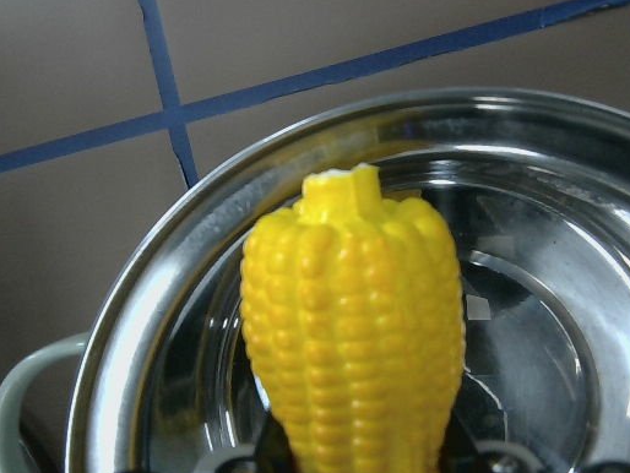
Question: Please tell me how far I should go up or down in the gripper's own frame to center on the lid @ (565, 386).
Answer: You'd move 2.5 cm down.

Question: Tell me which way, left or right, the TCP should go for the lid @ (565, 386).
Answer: Right, no doubt.

